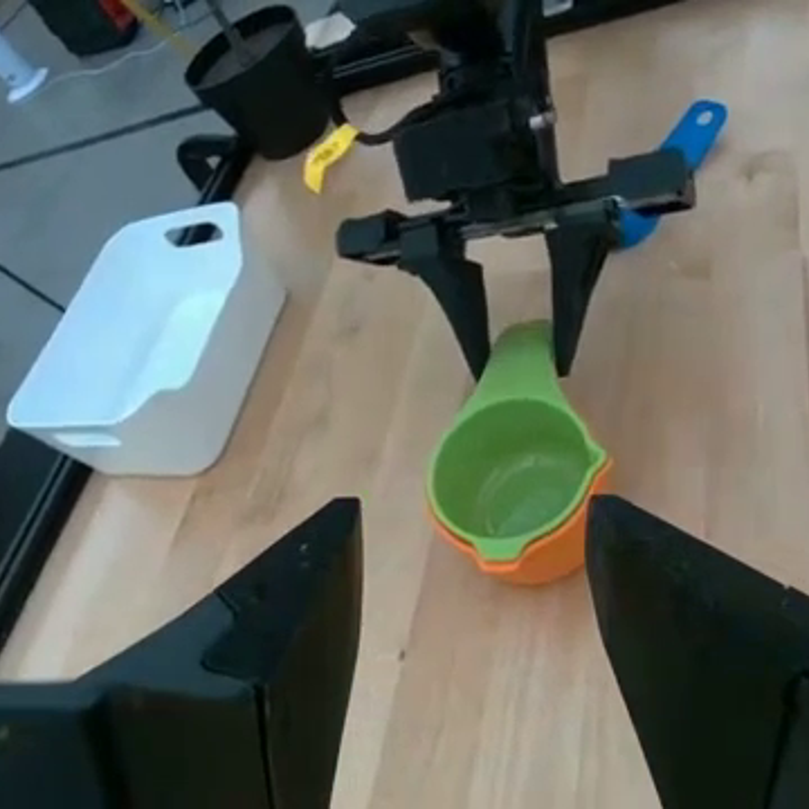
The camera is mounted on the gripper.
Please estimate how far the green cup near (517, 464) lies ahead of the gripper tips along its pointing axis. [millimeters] About 241 millimeters
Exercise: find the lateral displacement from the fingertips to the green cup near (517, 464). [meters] Right: 0.043 meters
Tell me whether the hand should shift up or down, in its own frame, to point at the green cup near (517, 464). Down
